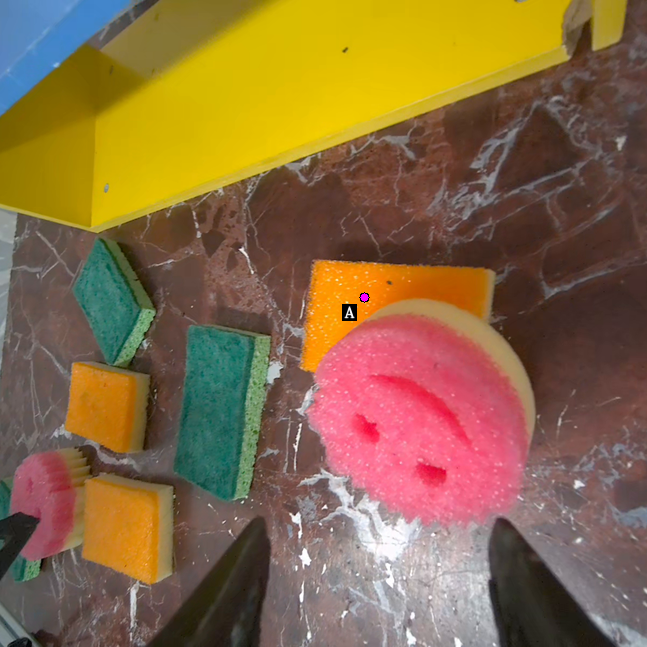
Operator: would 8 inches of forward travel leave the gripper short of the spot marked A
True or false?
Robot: false
